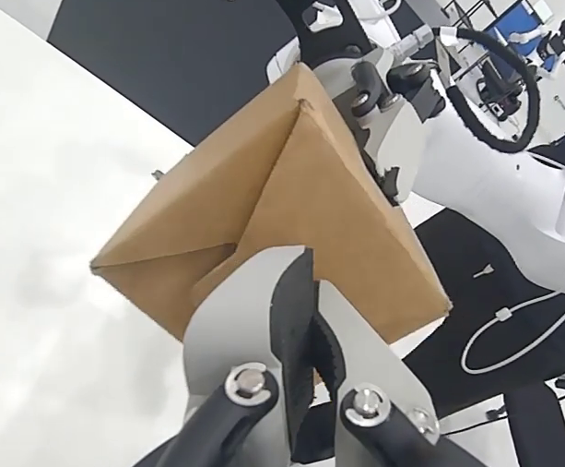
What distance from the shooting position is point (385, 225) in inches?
5.22

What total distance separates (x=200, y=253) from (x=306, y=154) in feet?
0.145

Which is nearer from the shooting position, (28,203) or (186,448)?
(186,448)

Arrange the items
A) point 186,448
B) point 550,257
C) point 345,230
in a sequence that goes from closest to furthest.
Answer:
point 186,448 < point 345,230 < point 550,257

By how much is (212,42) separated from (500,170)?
0.825 meters

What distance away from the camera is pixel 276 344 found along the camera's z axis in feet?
0.308

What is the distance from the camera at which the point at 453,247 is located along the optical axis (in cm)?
76.7

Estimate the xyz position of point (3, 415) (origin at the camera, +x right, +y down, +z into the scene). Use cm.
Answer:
(-20.4, 13.1, 31.4)

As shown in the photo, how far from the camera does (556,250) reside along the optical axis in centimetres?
38.2

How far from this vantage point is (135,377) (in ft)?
1.273

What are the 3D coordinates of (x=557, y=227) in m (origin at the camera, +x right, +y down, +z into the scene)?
(0.247, -0.007, 0.379)

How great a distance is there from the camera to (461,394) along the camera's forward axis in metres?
0.784

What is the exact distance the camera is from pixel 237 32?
993mm

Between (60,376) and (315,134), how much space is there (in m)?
0.331

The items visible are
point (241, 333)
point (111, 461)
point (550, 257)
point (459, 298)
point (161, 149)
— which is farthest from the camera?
point (459, 298)

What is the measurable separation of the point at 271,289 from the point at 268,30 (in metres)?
0.984

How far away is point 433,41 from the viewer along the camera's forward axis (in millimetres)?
262

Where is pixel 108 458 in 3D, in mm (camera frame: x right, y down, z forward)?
(-139, 178, 337)

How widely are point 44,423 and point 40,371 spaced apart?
4.1 centimetres

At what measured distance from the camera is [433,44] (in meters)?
0.259

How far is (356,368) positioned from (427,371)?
81.3 cm

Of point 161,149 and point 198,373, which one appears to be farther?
point 161,149

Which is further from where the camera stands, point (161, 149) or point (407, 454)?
point (161, 149)
